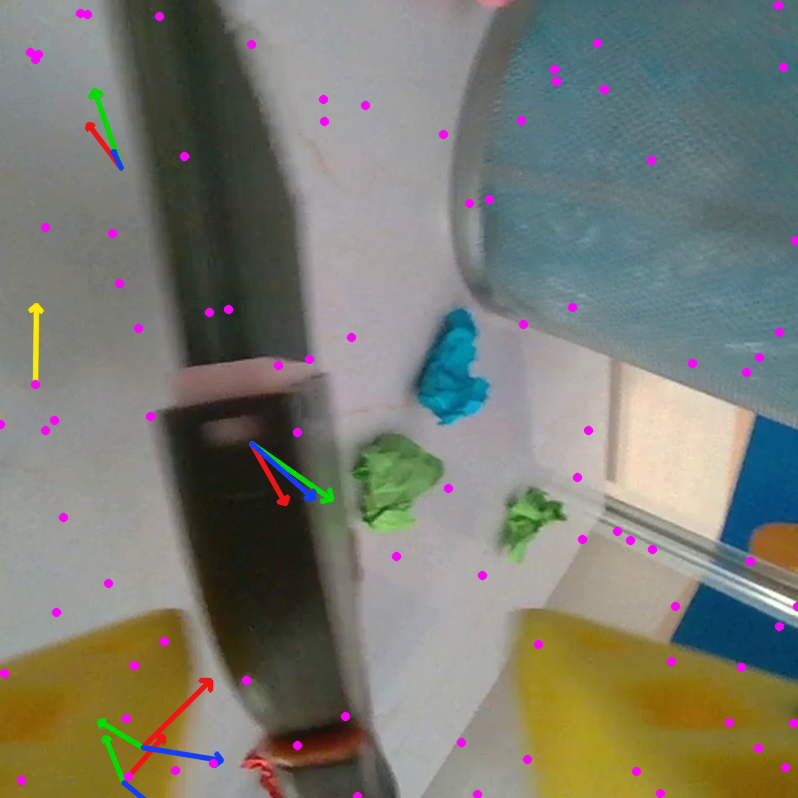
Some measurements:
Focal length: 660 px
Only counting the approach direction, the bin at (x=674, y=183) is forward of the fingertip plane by 202 mm.
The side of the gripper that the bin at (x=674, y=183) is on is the right.
